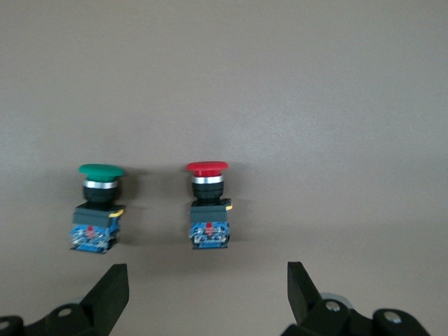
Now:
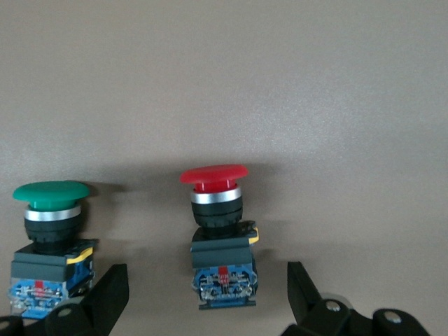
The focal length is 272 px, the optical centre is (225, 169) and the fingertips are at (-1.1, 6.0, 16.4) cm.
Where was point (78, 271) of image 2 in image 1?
[113, 224]
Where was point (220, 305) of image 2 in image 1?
[205, 247]
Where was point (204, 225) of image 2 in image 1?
[199, 196]
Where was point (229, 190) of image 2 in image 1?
[216, 176]
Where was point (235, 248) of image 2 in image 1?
[217, 211]
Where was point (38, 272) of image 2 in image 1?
[90, 220]
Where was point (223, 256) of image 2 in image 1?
[210, 216]
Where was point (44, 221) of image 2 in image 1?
[96, 188]
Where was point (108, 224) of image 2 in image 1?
[132, 195]
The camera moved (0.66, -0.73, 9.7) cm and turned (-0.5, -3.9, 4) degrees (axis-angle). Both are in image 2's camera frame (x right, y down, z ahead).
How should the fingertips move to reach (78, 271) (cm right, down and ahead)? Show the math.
In image 1: (113, 224)
Lens distortion: small
Without the rotation = (113, 224) rotated by (0.5, 3.9, -4) degrees = (138, 227)
Disparity in x = 138 - 78 = 60 px
Pixels from centre = 138 - 225 = -87 px
Depth = (focal length · move right - pixels from centre · move ahead) / disparity = (272 · 0.66 - (-87) · 9.7) / 60 = (179.52 - (-843.9)) / 60 = 1023.42 / 60 = 17.1 cm
Right of the camera ≈ -9.4 cm
Down from the camera ≈ 6.5 cm
From the fingertips = (right, down, depth) - fingertips = (-9.4, 6.5, 17.1) - (-1.1, 6.0, 16.4) = (-8.3, 0.5, 0.7) cm
If I closed now, would that point be between the fingertips? no
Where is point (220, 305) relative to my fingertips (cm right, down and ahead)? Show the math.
In image 1: (205, 247)
Lens distortion: small
Without the rotation = (205, 247) rotated by (0.5, 3.9, -4) degrees = (229, 245)
Disparity in y = 245 - 305 = -60 px
Pixels from centre = 245 - 169 = 76 px
Depth = (focal length · move down - pixels from centre · move ahead) / disparity = (272 · (-0.73) - 76 · 9.7) / (-60) = (-198.56 - 737.2) / (-60) = -935.76 / (-60) = 15.6 cm
Right of the camera = (x - centre x) · depth / focal length = (220 - 225) · 15.6 / 272 = -0.3 cm
Down from the camera = (y - centre y) · depth / focal length = (305 - 169) · 15.6 / 272 = 7.8 cm
From the fingertips = (right, down, depth) - fingertips = (-0.3, 7.8, 15.6) - (-1.1, 6.0, 16.4) = (0.8, 1.8, -0.8) cm
If I closed now, would that point be between the fingertips? no
